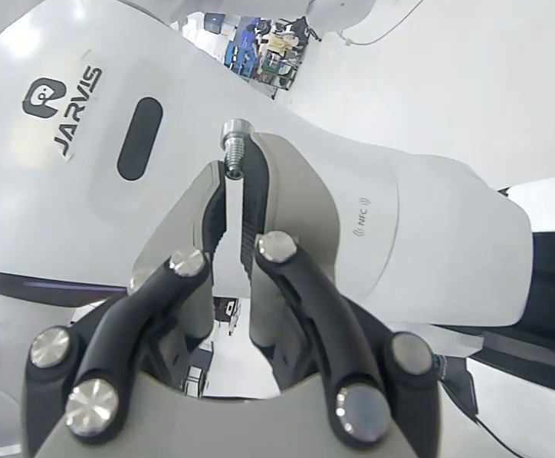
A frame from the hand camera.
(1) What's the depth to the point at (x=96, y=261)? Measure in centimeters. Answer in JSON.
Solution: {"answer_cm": 28.3}
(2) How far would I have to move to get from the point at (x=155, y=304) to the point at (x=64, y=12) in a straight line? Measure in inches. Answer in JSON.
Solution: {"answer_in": 12.8}
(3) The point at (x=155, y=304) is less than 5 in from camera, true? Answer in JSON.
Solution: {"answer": true}
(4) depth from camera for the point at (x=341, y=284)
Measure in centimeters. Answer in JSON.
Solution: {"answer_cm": 41.1}
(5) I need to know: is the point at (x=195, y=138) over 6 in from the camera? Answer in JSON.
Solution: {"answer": true}
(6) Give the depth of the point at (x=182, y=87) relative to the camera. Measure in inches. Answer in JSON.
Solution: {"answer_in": 11.9}
